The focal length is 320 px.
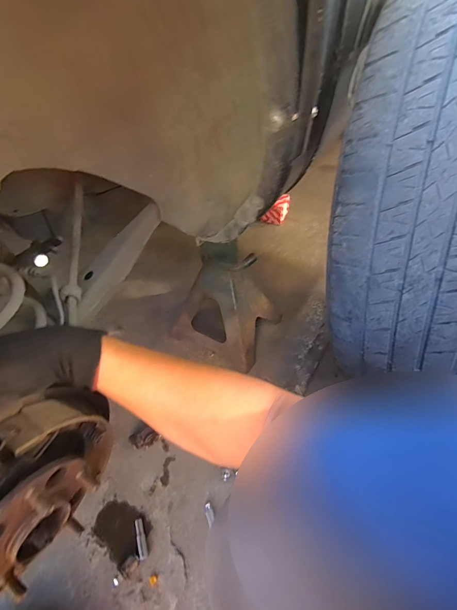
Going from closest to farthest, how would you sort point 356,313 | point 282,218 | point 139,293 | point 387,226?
1. point 387,226
2. point 356,313
3. point 139,293
4. point 282,218

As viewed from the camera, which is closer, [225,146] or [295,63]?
[295,63]

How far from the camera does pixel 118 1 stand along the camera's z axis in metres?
0.317

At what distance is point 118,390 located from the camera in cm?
29.7

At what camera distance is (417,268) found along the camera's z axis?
30.2 cm

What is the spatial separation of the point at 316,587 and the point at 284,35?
0.414 metres

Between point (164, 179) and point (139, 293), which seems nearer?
point (164, 179)

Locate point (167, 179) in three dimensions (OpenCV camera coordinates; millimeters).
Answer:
(-101, -209, 528)

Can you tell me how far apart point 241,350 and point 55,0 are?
0.681 meters

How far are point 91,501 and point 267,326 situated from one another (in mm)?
572

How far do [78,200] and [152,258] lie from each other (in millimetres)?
576

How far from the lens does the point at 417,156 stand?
0.283 m

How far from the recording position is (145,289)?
1.111 meters

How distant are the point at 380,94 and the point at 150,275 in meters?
0.917

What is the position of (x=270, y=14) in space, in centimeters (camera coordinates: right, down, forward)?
(2.8, -19.6, 21.4)

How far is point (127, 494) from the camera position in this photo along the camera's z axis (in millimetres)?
659

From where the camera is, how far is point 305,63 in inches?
9.61

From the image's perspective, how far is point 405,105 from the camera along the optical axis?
287 mm

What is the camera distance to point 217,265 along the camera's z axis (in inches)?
29.07

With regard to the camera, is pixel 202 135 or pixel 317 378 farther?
pixel 317 378

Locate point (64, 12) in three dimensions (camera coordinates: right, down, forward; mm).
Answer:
(-170, -303, 328)

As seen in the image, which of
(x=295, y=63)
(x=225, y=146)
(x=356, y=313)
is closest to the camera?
(x=295, y=63)

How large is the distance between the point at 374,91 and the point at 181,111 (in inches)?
9.34
